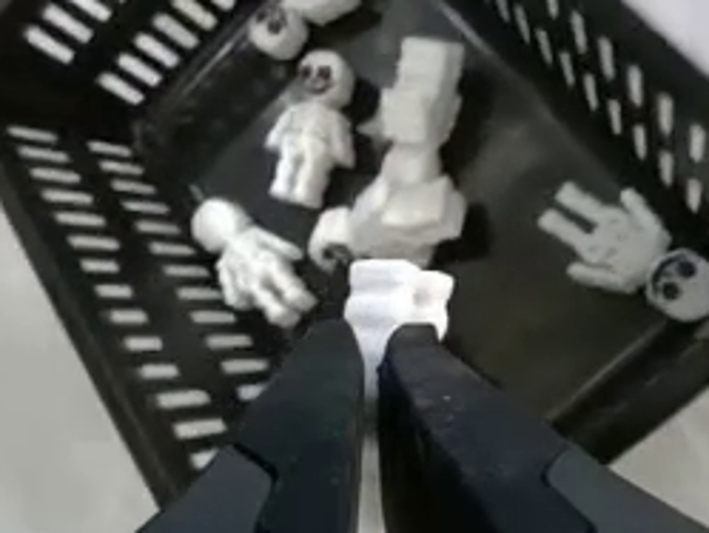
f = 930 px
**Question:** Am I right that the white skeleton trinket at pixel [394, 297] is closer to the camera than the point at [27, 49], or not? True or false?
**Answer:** true

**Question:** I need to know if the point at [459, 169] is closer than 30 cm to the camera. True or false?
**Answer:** true

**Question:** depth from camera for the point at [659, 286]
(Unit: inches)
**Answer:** roughly 6.8 in

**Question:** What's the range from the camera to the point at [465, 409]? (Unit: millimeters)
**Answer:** roughly 84 mm

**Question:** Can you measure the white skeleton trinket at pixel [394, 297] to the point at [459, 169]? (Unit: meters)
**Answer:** roughly 0.093 m

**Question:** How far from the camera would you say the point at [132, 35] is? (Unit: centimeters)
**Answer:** roughly 22.1 cm

